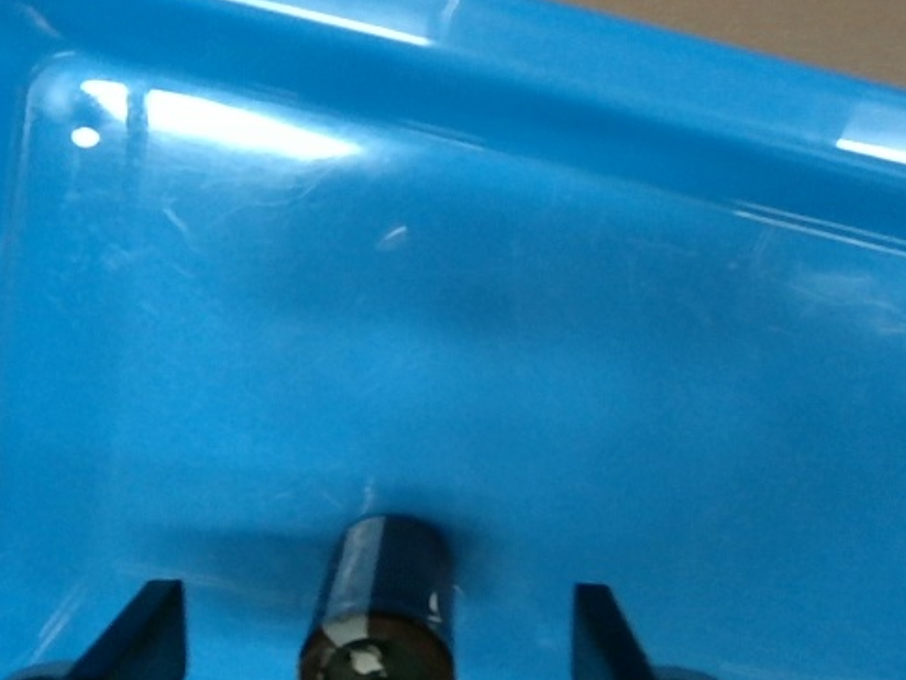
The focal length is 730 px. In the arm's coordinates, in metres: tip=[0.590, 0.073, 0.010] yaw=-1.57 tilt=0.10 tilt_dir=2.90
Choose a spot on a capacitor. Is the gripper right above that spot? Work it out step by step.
Capacitor: at (380, 639)
Going straight down, the gripper lands at: (377, 631)
Gap right in the image ≈ 0.003 m
Gap up in the image ≈ 0.014 m
Image right, in the arm's axes = (cos(yaw), sin(yaw)) = (cos(-1.57), sin(-1.57)) = (0.001, -1.000)
Image up, in the arm's axes = (-sin(yaw), cos(yaw)) = (1.000, 0.001)
Move = gap right · image right + gap up · image up = 0.003 · (0.001, -1.000) + 0.014 · (1.000, 0.001) = (0.014, -0.003) m
Target = tip + move = (0.590, 0.073) + (0.014, -0.003) = (0.604, 0.070) m
Length of the move = √(0.014² + (-0.003)²) = 0.014 m
Lined up (within 0.02 m)? 0.014 < 0.02, so yes
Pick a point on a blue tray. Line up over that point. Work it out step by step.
Blue tray: at (437, 236)
Going straight down, the gripper lands at: (377, 631)
Gap right in the image ≈ 0.015 m
Gap up in the image ≈ 0.088 m
Image right, in the arm's axes = (cos(yaw), sin(yaw)) = (cos(-1.57), sin(-1.57)) = (0.001, -1.000)
Image up, in the arm's axes = (-sin(yaw), cos(yaw)) = (1.000, 0.001)
Move = gap right · image right + gap up · image up = 0.015 · (0.001, -1.000) + 0.088 · (1.000, 0.001) = (0.088, -0.015) m
Target = tip + move = (0.590, 0.073) + (0.088, -0.015) = (0.678, 0.058) m
Length of the move = √(0.088² + (-0.015)²) = 0.089 m
Lined up to begin with (within 0.02 m)? 0.089 ≥ 0.02, so no
